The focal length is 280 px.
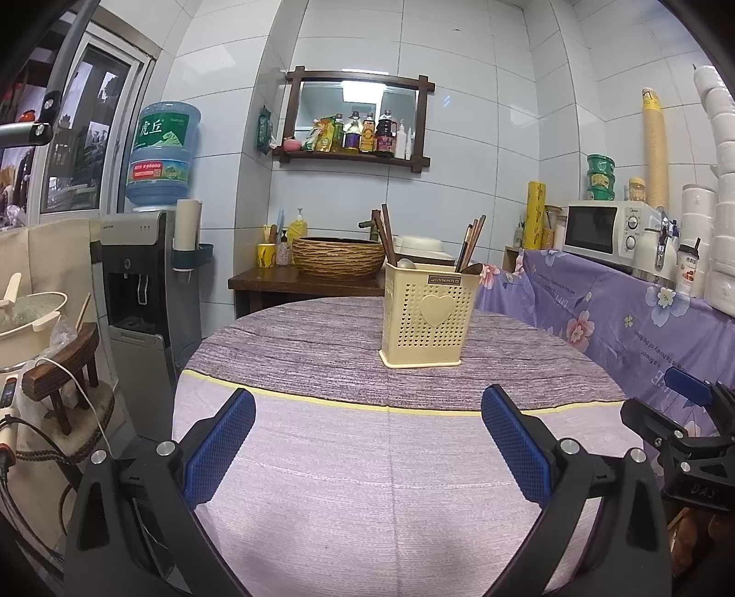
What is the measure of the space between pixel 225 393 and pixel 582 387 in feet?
1.803

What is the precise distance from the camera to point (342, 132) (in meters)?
1.170

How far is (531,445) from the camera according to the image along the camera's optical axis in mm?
67

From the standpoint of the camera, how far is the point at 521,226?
53.21 inches

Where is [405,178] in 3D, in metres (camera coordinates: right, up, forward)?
(0.189, 0.657, 1.319)

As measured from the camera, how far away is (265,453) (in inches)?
9.19

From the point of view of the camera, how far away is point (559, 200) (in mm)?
1159

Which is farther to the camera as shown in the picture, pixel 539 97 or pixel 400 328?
pixel 539 97

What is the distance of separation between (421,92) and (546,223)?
95.0cm

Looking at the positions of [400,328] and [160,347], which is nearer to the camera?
[400,328]

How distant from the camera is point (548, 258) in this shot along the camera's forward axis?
3.431ft

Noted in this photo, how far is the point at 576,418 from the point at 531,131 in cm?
169.4

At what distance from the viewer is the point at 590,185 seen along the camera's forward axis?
88.4 cm

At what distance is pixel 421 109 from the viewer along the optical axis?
1.180 metres

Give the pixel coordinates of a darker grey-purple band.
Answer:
(299, 349)

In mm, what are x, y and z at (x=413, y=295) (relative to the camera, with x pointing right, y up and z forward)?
(65, 19, 398)

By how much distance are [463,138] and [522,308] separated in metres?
0.951

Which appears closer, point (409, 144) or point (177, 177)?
point (177, 177)
